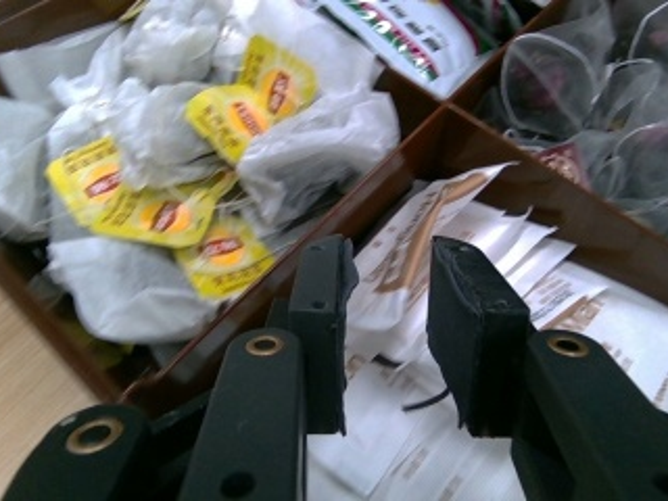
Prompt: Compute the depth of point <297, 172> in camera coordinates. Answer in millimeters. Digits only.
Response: 139

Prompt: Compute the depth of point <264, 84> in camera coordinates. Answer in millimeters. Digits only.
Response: 160

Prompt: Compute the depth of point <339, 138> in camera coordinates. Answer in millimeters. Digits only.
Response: 132

